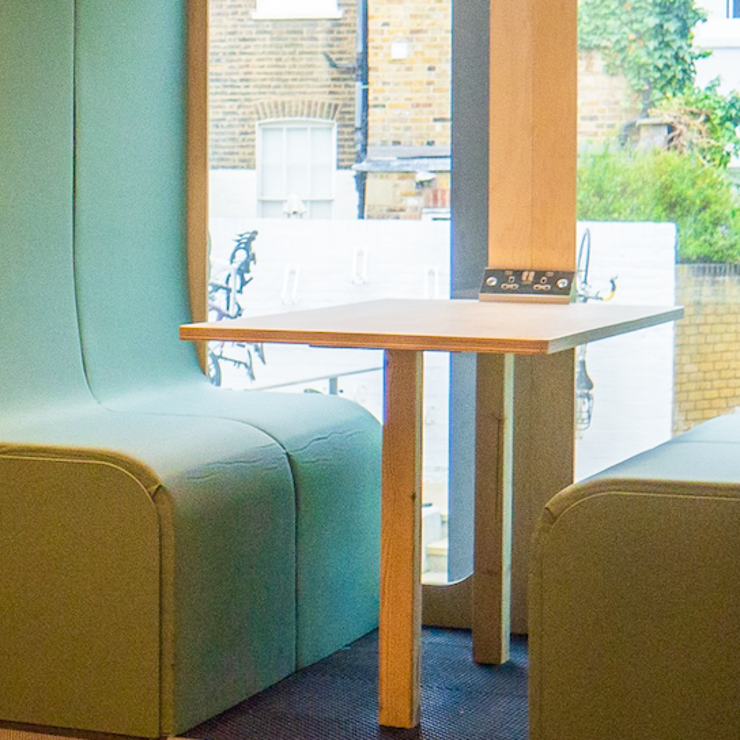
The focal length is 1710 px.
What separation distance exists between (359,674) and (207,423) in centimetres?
76

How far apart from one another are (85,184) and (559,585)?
1.86 m

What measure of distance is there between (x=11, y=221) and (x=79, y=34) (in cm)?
62

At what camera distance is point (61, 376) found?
4.51 m

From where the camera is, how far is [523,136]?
4809 mm

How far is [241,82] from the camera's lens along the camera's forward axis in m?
5.10

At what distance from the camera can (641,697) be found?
11.5ft

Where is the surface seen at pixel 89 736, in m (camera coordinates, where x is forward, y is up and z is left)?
(3.91, -0.83, 0.63)

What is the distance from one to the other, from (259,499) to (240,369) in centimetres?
107

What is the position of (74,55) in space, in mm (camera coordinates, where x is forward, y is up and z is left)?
(4555, 848, 798)

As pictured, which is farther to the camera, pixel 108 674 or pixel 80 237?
pixel 80 237

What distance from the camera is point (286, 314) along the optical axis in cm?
414

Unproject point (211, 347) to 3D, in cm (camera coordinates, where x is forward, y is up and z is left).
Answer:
(530, 7, 49)

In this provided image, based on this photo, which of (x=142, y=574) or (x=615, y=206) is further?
(x=615, y=206)

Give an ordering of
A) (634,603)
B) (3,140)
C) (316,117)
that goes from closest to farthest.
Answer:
(634,603) < (3,140) < (316,117)

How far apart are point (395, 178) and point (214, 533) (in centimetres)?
144

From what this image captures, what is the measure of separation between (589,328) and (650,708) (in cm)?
82

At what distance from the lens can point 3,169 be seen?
424cm

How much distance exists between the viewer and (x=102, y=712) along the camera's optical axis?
3887 millimetres

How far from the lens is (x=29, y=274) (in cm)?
437

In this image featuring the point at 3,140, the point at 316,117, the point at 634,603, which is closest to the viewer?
the point at 634,603

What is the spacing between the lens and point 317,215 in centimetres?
504

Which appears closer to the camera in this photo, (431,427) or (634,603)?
(634,603)
